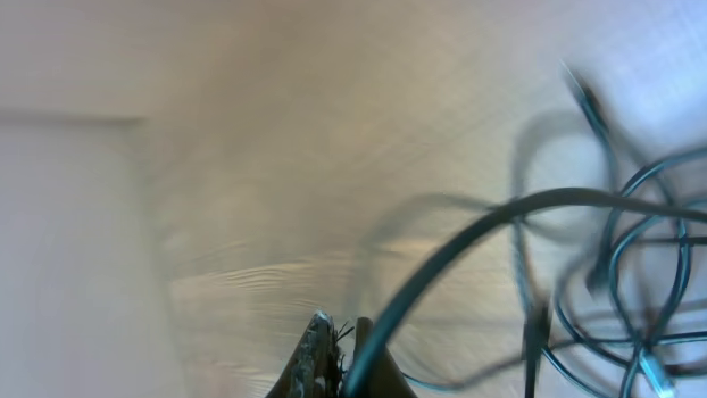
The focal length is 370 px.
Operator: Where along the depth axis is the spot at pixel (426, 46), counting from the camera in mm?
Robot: 310 mm.
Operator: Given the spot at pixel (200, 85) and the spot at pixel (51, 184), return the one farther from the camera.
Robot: The spot at pixel (51, 184).
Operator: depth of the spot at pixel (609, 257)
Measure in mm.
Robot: 236 mm.
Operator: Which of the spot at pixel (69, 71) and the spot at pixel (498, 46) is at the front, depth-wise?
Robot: The spot at pixel (498, 46).
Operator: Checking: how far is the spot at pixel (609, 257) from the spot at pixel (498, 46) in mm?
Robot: 164 mm.
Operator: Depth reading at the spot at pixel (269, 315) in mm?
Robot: 538 mm.
